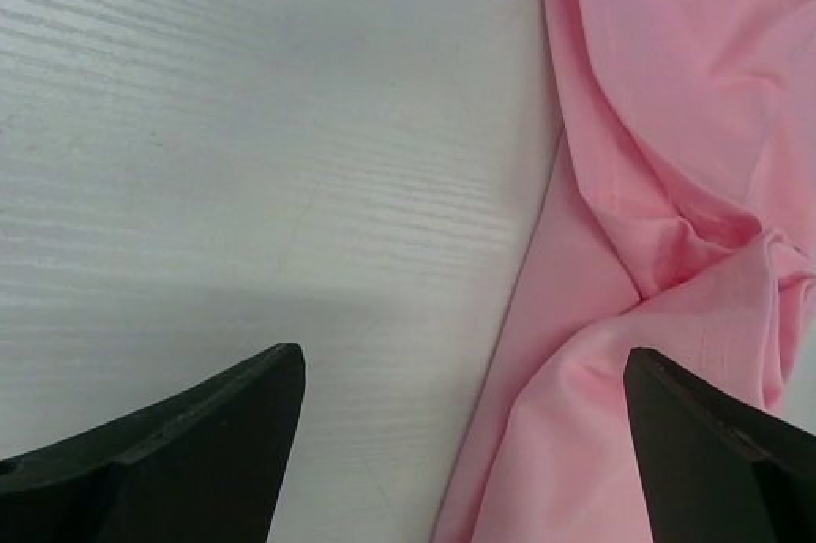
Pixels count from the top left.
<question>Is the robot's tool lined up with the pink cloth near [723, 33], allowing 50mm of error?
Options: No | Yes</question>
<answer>No</answer>
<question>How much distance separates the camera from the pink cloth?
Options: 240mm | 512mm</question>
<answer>240mm</answer>
